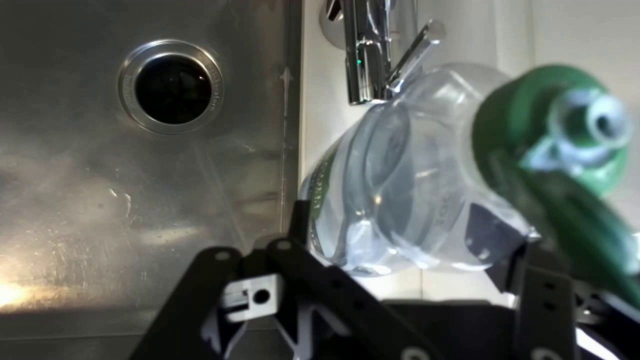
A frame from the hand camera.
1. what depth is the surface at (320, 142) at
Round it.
29cm
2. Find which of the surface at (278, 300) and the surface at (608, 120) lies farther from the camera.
the surface at (278, 300)
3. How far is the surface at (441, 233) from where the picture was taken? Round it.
10cm
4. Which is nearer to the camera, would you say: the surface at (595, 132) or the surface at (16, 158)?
the surface at (595, 132)
